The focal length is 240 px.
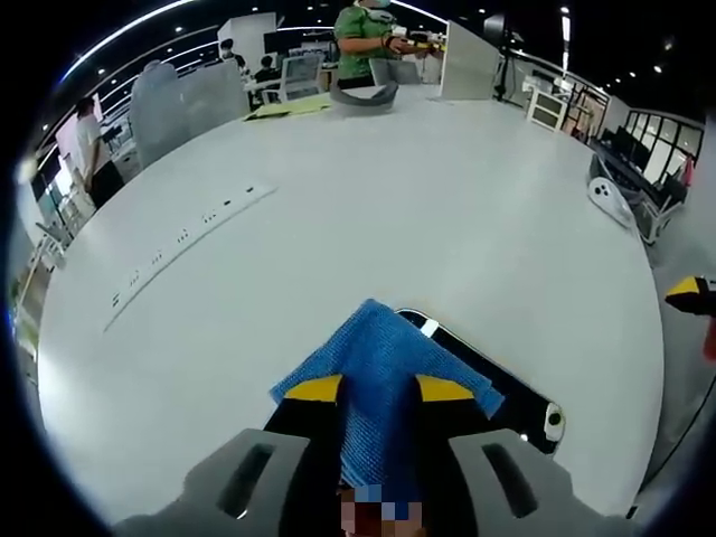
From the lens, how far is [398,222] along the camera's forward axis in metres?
0.227

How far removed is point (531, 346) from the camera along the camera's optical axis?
0.147 metres

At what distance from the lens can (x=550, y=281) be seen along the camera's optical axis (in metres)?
0.186

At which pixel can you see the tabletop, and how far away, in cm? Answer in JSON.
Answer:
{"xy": [448, 213], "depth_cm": 24.0}

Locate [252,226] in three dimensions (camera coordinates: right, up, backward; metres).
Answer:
(-0.125, 0.049, -0.223)

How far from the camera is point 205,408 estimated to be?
0.371 ft

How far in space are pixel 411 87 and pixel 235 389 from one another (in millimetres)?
1327

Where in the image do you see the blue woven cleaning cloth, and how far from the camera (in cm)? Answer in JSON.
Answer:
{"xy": [386, 369], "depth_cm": 11.9}

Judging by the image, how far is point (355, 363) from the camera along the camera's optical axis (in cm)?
12.0

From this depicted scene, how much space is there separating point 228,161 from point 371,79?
114.6cm

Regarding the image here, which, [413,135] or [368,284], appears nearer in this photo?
[368,284]

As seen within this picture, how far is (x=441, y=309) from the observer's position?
169mm

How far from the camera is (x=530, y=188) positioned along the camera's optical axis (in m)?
0.298

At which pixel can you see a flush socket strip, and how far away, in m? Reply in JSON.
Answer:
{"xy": [186, 241], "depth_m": 0.212}

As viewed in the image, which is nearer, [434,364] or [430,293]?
[434,364]

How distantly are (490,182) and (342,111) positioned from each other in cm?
41.7

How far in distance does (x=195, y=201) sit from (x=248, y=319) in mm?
238

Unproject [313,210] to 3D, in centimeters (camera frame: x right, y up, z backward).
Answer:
(-6.0, 6.5, -23.7)

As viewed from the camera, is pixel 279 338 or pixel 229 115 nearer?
pixel 279 338

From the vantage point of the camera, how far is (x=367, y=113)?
486 millimetres

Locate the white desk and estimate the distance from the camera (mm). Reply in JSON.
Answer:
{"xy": [369, 213], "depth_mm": 235}
